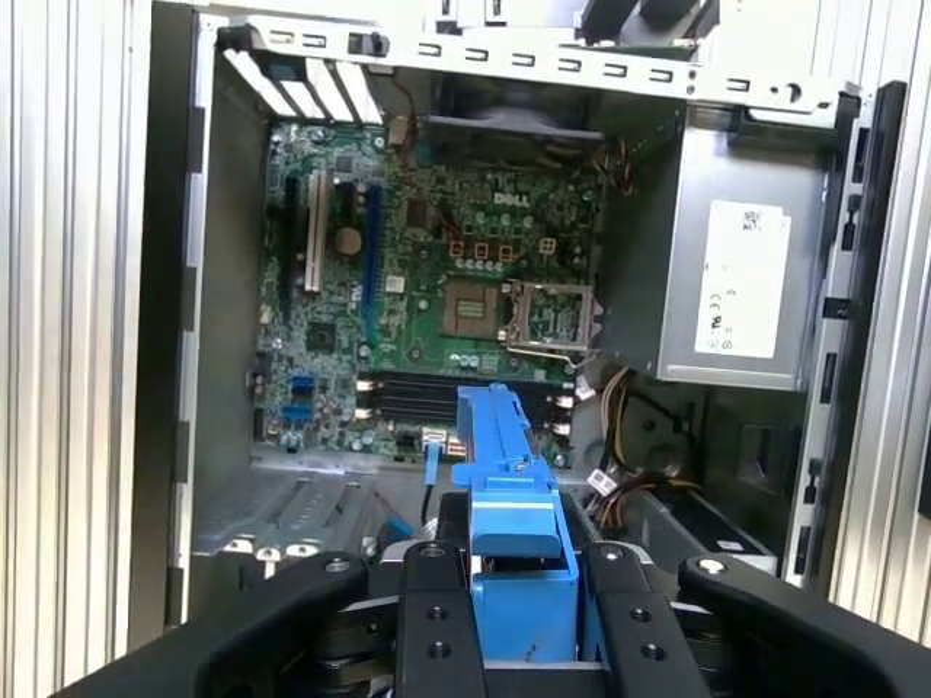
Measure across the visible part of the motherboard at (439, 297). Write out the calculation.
Physical span: about 24.7 cm
Endpoints: (262, 283), (594, 311)
Span in pixels = sqrt((594 - 262)^2 + (311 - 283)^2) = 333 px
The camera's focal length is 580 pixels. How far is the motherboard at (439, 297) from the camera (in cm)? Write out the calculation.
Depth = focal length * physical span / span in pixels = 580 * 24.7 / 333 = 43.0 cm
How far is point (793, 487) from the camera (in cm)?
30.2
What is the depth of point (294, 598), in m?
0.10
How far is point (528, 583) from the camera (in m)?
0.12
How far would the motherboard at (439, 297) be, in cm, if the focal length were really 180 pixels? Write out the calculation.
Depth = focal length * physical span / span in pixels = 180 * 24.7 / 333 = 13.4 cm
